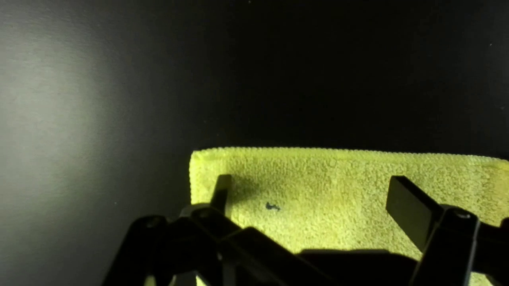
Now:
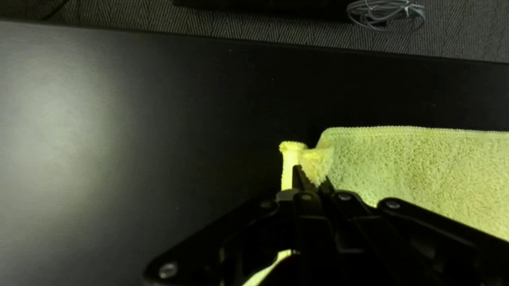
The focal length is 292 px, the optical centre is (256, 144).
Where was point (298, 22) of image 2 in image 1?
out of view
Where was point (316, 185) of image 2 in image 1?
on the gripper
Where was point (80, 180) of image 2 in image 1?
out of view
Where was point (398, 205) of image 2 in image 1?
on the gripper
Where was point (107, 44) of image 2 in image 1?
out of view
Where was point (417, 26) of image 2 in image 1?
out of view
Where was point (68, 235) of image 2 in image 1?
out of view
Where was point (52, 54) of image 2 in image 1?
out of view
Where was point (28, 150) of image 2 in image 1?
out of view
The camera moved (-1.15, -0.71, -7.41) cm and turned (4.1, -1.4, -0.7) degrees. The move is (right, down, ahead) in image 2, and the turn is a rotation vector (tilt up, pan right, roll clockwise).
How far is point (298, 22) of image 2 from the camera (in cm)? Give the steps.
Same point in image 1: out of view, so can't triangulate
Estimated depth ≈ 88.7 cm
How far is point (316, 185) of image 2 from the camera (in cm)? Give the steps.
Same point in image 1: it moves with the camera, so can't triangulate
Estimated depth ≈ 14.7 cm
